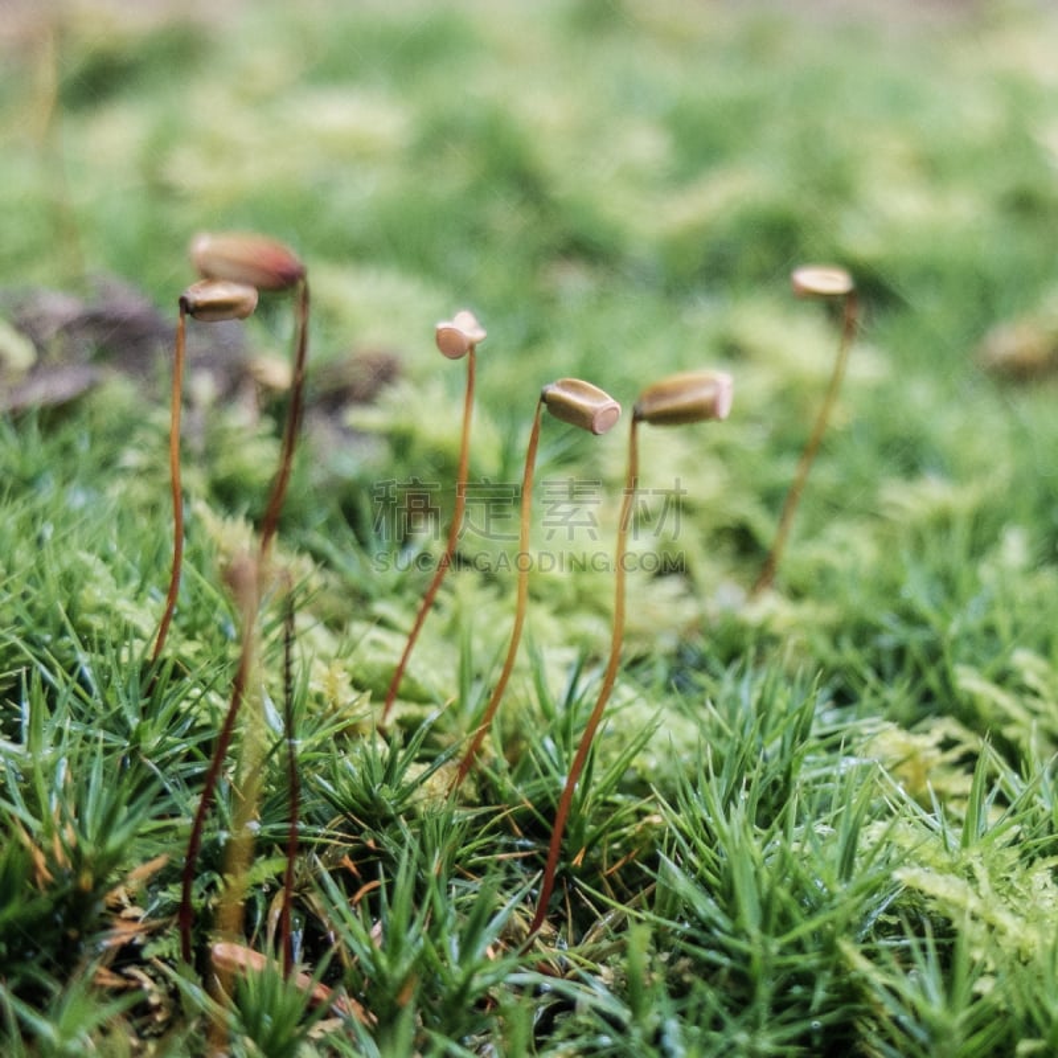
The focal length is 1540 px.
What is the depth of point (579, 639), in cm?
10.0
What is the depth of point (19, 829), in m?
0.071
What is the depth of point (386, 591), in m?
0.100
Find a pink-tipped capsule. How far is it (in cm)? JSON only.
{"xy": [247, 261], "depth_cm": 7.9}
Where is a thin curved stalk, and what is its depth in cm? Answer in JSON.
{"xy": [601, 701], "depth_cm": 7.7}
